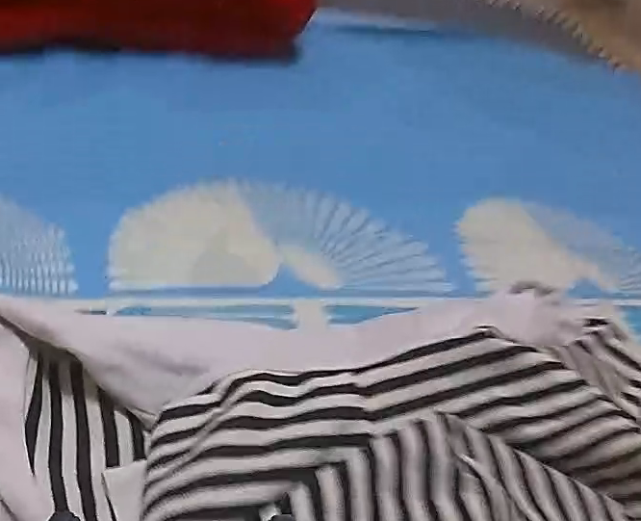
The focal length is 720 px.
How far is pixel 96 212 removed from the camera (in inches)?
20.94

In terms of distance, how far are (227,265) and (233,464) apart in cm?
21.8

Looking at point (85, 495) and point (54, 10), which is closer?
point (85, 495)

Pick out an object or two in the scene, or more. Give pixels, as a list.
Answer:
- black-and-white striped garment [391, 466]

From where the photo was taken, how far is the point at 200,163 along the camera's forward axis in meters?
0.628

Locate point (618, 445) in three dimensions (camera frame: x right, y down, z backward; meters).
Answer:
(0.183, 0.103, -0.395)

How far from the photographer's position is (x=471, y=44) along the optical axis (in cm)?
112.0

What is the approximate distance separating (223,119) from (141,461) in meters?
0.433

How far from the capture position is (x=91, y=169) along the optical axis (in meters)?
0.580

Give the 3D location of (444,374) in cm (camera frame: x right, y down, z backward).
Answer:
(7.3, 6.4, -41.0)

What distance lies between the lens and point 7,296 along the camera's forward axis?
1.393ft

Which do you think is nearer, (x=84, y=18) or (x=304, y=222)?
(x=304, y=222)

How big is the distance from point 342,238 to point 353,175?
0.110 m

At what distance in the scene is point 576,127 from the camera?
95.1 centimetres

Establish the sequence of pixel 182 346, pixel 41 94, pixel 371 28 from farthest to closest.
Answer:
pixel 371 28 > pixel 41 94 > pixel 182 346

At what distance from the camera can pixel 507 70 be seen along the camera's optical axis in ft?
3.492

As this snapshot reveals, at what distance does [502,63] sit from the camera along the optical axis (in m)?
1.089

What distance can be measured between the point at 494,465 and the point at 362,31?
31.48 inches
